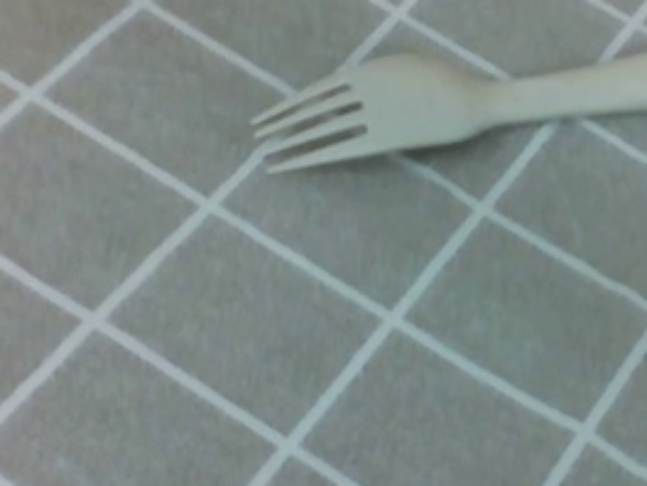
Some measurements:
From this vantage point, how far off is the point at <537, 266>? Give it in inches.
The camera is 12.9 in from the point at <537, 266>.
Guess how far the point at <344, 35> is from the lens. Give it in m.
The depth is 0.361 m.
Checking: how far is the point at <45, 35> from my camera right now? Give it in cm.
That's 34.9 cm.
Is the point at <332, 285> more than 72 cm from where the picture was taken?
nope
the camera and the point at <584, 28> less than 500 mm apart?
yep
